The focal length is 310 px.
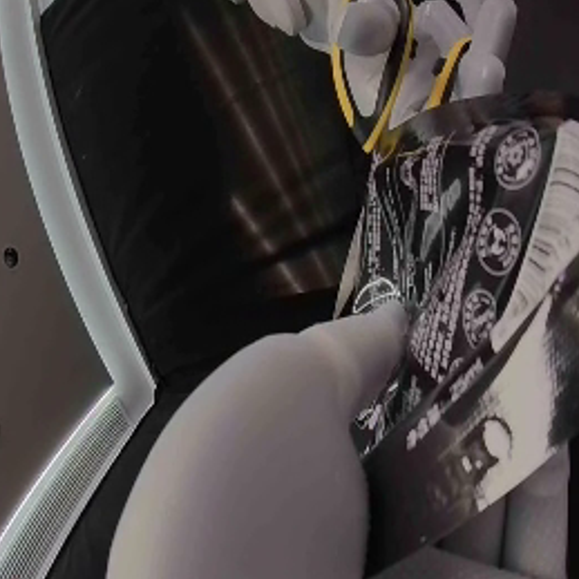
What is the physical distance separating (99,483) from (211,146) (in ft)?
4.001

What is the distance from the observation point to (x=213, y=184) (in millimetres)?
1244

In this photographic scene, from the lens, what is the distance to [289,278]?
51.52 inches

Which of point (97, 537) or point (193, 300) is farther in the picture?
point (193, 300)

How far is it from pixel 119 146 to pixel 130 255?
403mm

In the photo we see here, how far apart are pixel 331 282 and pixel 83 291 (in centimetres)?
112.0

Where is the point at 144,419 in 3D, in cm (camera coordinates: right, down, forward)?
(-76.5, 49.5, 142.6)

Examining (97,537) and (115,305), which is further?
(115,305)

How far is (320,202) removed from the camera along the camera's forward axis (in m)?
1.176

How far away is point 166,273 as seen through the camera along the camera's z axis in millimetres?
1387

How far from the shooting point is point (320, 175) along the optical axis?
3.758ft

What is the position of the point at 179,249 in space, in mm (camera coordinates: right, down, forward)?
(-487, -156, 1344)

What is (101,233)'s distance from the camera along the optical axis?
136.1 cm

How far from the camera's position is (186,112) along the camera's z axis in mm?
1184

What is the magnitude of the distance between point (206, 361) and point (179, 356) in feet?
0.487

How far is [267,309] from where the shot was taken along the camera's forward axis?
1.372 meters

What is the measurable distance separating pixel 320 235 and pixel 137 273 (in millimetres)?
875

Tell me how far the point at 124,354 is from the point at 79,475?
0.518 meters

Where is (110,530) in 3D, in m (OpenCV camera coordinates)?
(-0.675, 0.640, 0.848)

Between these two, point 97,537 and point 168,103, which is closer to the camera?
point 97,537

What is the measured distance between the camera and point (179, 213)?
1298mm
